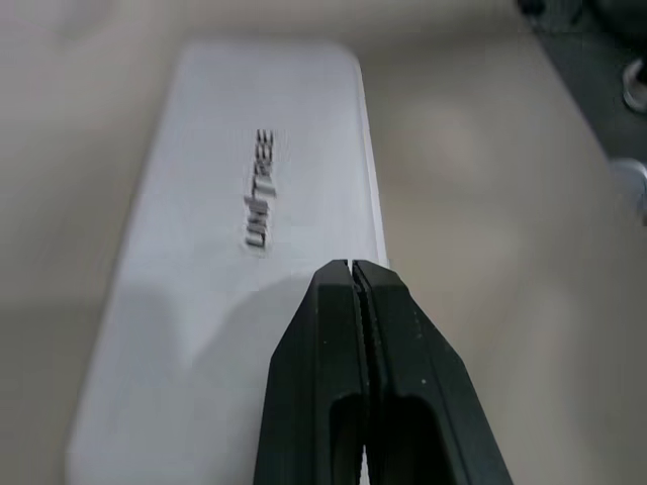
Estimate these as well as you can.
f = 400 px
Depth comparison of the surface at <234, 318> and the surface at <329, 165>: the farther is the surface at <329, 165>.
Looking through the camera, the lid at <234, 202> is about 11 cm away.
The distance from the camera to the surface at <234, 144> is 12 cm.
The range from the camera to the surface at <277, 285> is 10 cm.
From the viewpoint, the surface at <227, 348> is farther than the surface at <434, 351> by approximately 3 cm.
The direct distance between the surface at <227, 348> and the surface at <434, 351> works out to 5 cm.
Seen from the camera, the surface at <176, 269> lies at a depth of 10 cm.
